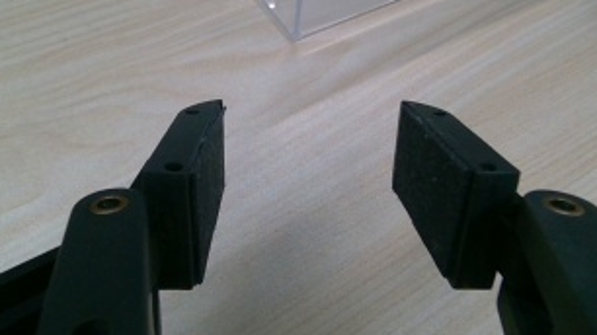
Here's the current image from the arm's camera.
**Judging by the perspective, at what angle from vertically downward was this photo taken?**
Around 29 degrees

